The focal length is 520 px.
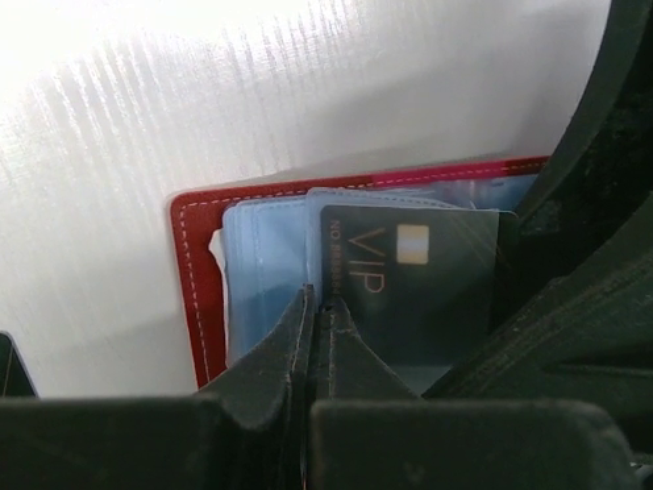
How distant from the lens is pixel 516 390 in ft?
0.38

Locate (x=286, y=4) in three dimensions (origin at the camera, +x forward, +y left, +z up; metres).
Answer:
(0.143, 0.011, 0.066)

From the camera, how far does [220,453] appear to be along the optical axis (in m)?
0.04

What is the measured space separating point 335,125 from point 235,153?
0.03 meters

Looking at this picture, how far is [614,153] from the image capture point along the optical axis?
0.13 metres

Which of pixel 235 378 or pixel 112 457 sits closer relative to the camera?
pixel 112 457

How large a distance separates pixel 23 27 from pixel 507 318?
5.64 inches

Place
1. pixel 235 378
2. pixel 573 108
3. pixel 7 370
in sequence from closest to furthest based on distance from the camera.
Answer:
1. pixel 235 378
2. pixel 7 370
3. pixel 573 108

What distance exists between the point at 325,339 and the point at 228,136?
6.7 cm

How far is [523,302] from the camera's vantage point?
14.4 cm

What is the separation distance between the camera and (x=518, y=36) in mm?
175

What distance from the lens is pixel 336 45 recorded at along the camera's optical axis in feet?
0.49

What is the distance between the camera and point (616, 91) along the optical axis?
123 millimetres

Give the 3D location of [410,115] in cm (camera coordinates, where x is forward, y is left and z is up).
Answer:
(16.5, -2.7, 4.2)

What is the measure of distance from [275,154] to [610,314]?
0.315 ft

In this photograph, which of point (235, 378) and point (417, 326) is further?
point (417, 326)

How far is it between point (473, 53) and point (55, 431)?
0.554ft

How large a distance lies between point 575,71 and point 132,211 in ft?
0.53

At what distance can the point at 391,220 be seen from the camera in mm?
140

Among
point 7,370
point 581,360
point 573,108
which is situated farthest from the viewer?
point 573,108

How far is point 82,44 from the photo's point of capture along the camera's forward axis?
0.414 ft

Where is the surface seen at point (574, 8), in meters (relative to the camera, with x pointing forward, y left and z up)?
(0.182, -0.090, 0.086)

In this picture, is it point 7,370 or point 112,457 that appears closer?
point 112,457
